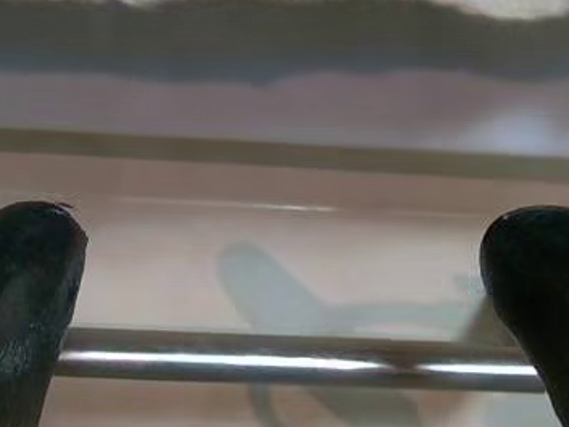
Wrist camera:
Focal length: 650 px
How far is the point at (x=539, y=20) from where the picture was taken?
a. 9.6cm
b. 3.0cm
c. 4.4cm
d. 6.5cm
a
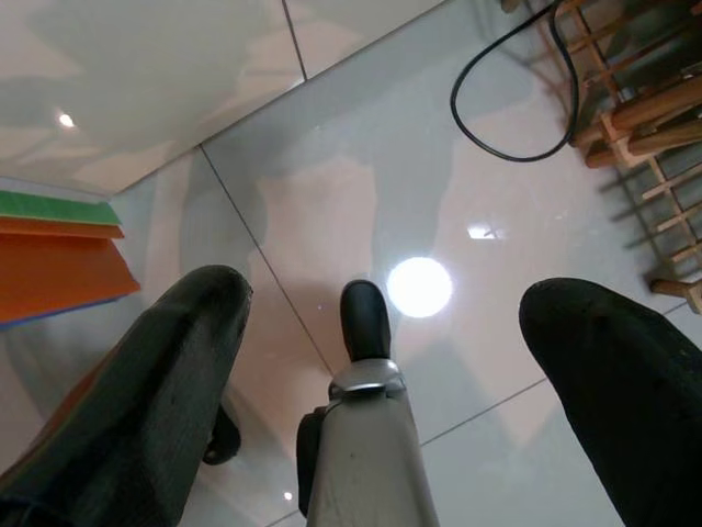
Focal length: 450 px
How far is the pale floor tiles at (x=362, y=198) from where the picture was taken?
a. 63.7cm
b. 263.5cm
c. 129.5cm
a
